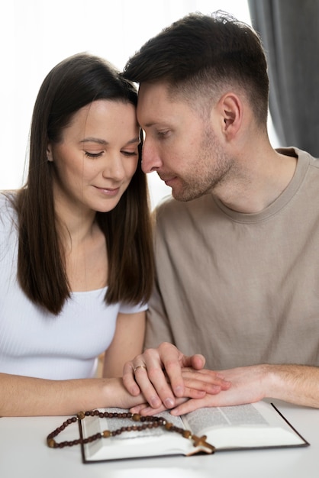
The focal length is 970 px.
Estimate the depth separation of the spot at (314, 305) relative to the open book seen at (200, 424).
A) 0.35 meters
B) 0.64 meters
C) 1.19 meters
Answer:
A
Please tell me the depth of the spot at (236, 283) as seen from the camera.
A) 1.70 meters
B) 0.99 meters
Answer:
A
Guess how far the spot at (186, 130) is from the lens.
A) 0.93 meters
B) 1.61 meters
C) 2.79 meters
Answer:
B
